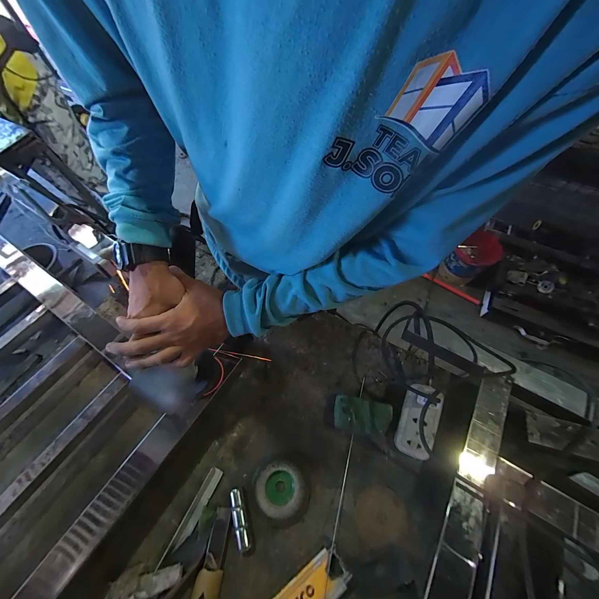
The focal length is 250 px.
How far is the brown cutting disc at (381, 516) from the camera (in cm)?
40.8
